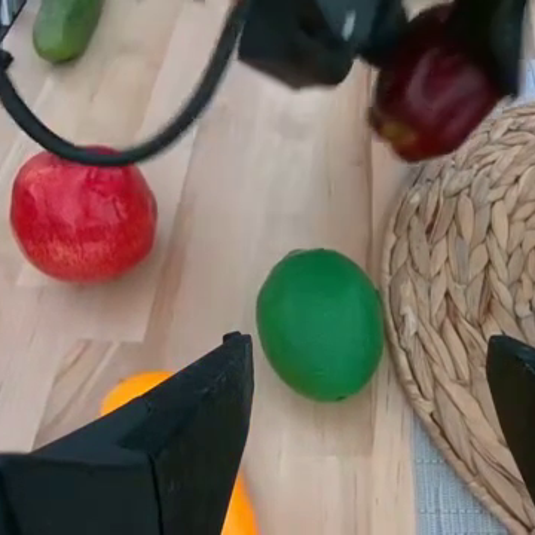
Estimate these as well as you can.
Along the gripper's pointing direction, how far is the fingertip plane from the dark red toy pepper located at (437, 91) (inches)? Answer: 5.8
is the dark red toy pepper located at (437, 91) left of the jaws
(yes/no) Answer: no
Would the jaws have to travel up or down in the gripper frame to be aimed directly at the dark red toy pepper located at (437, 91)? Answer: up
